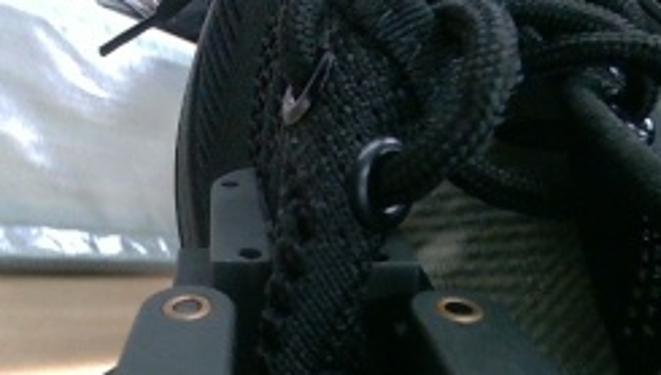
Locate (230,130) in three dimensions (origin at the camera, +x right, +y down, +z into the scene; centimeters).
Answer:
(-2.3, -1.3, 13.2)

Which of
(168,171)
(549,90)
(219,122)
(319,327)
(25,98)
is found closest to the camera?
(319,327)

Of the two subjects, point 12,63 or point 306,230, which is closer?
point 306,230

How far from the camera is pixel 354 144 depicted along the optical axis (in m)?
0.084

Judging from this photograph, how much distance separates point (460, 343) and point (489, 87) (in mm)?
33

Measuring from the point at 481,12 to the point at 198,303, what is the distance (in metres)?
0.054

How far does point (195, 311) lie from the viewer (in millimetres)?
74

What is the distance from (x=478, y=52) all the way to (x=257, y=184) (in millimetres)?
45

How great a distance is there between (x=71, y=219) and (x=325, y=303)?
282 millimetres

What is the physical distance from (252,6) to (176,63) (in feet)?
1.447

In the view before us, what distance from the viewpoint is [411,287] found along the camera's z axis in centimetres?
8.5

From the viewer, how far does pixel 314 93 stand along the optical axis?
0.088 meters

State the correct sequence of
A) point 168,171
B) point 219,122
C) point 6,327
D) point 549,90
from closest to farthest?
point 549,90, point 219,122, point 6,327, point 168,171

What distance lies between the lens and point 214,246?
0.088m

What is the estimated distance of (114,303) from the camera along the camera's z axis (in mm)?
304

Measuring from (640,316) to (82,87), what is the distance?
407 mm

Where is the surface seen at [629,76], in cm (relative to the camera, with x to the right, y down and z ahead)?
(4.9, -1.8, 10.5)

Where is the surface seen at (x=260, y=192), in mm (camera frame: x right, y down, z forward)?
(-13, 1, 104)

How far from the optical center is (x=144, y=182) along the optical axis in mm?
392

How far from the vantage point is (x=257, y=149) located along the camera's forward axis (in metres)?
0.113

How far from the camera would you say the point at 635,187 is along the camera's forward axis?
0.087m

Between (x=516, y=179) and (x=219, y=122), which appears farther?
(x=219, y=122)

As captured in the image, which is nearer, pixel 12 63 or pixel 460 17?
pixel 460 17
